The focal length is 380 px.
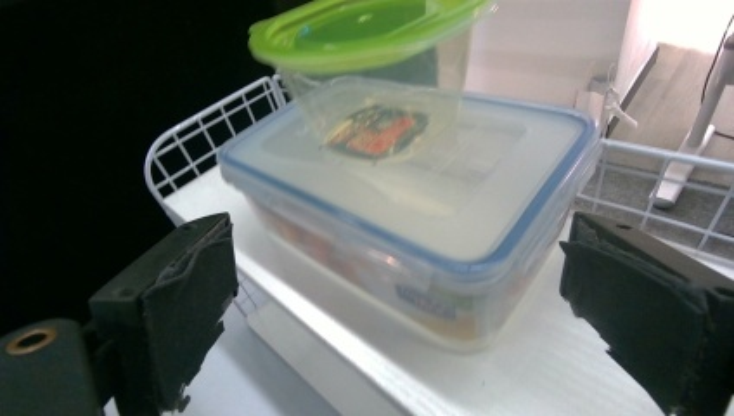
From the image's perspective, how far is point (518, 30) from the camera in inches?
58.07

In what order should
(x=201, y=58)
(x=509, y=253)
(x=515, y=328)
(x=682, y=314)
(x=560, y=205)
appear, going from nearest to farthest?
(x=682, y=314), (x=509, y=253), (x=560, y=205), (x=515, y=328), (x=201, y=58)

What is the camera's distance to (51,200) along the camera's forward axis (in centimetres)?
102.9

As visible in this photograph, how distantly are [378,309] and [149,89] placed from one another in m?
1.186

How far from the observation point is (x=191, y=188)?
0.348m

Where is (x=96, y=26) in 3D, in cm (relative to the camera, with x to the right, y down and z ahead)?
(-70.8, -47.3, 97.9)

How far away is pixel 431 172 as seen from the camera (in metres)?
0.176

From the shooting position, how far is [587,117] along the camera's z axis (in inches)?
7.31

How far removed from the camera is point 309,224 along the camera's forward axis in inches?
7.43

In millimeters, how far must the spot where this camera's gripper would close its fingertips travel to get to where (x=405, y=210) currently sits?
50

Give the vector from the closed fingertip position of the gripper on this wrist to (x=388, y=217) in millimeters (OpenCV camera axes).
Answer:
(1, -2, 49)

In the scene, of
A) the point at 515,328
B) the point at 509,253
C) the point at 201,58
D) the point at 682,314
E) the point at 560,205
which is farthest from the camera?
the point at 201,58

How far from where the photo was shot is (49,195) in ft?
3.360

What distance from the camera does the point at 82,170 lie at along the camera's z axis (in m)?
1.055

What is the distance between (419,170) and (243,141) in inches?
4.95

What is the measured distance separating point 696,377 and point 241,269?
0.237 m

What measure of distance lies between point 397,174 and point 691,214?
146.0 centimetres

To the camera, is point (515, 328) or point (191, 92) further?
point (191, 92)

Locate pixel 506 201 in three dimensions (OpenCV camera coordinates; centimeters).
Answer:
(5.7, -0.2, 15.3)

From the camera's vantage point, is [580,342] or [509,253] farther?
[580,342]

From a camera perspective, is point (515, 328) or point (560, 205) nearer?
point (560, 205)

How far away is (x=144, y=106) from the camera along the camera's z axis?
1112 mm

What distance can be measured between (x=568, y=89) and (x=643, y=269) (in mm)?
1681

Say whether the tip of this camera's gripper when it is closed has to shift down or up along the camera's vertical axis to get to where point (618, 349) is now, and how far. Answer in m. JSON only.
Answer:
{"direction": "down", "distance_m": 0.023}

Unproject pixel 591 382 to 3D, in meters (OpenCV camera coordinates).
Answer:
(0.096, 0.074, 0.159)

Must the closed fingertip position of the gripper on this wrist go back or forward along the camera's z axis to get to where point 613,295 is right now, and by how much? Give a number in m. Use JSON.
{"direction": "back", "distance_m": 0.036}
